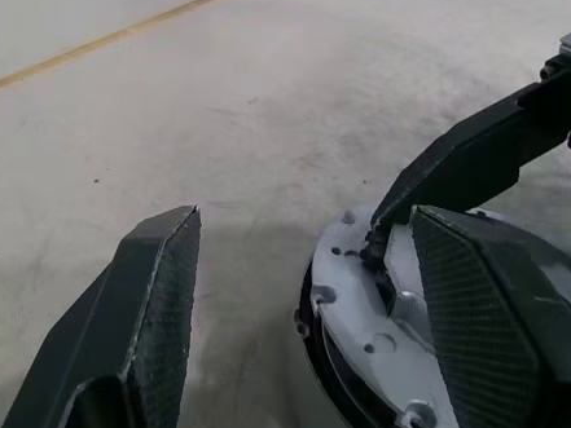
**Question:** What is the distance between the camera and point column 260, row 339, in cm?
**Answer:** 16.9

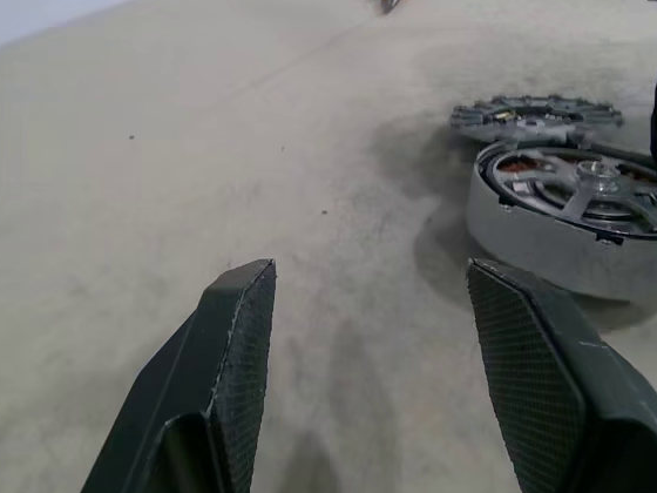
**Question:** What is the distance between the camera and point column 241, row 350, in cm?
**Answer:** 7.5

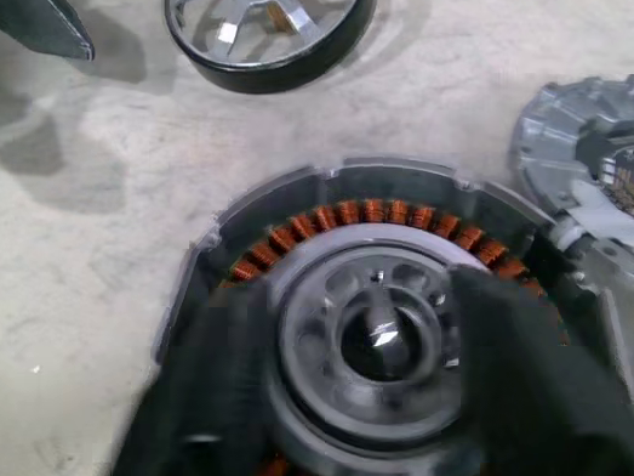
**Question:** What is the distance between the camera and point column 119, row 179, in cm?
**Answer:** 17.0

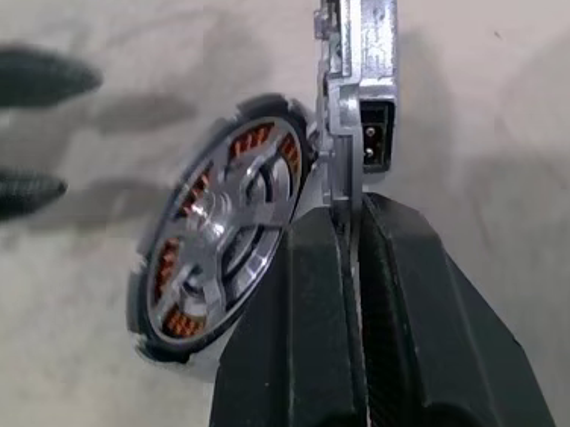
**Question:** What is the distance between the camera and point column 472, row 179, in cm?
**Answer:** 21.1

